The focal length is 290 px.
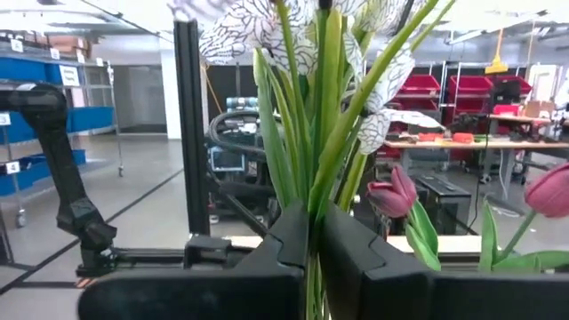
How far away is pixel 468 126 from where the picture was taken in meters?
3.284

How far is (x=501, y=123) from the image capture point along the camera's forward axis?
350.2cm

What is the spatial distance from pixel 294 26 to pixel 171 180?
4378mm

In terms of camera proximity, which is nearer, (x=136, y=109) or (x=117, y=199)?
(x=117, y=199)

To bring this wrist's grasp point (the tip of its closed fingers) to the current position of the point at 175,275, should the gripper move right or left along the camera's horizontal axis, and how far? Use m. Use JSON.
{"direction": "left", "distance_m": 0.024}

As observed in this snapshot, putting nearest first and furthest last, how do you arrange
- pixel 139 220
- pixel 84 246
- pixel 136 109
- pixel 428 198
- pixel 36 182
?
pixel 84 246
pixel 428 198
pixel 139 220
pixel 36 182
pixel 136 109

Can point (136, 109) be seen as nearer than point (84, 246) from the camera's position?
No

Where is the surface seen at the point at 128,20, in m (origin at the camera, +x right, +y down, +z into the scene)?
(-2.321, -2.090, 4.191)

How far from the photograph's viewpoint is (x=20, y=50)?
2859 millimetres

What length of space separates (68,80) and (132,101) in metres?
1.161

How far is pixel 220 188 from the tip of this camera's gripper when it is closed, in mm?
497

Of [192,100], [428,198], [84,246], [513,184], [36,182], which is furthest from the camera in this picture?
[513,184]

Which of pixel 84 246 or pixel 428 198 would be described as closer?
pixel 84 246

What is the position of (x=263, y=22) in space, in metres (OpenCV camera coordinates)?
(-0.008, -0.051, 0.105)

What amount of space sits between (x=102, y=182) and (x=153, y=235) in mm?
1889

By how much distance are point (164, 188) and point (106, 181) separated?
87.2 cm

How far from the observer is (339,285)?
7.4cm

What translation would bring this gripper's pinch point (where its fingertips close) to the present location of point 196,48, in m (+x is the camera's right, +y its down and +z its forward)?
(-0.172, -0.224, 0.409)

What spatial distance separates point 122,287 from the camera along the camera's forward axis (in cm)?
3.5

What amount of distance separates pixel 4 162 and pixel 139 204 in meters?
1.252

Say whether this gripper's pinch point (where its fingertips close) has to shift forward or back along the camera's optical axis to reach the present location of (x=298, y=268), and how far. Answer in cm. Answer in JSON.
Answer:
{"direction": "back", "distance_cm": 4.9}

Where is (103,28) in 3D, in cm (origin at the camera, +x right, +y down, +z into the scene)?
(-265.2, -193.2, 413.1)

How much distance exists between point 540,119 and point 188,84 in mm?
3831

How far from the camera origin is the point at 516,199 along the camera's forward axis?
3.247 meters

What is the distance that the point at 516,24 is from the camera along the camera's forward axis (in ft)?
13.636

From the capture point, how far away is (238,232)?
2.563 meters

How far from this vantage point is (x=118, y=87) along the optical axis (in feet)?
14.600
